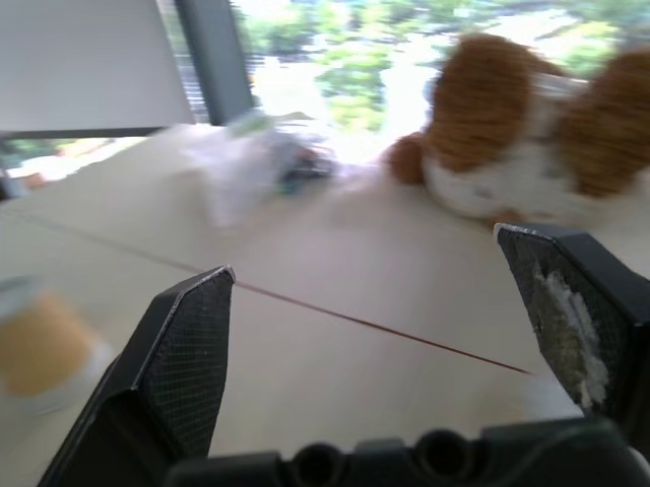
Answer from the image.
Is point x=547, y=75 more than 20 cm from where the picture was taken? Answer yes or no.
yes
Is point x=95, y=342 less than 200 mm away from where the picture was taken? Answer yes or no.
no
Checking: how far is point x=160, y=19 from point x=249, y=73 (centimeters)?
25.8 cm
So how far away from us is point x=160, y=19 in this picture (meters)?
0.978 m
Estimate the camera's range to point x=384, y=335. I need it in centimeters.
28.8 cm
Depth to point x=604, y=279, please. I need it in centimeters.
6.4 cm
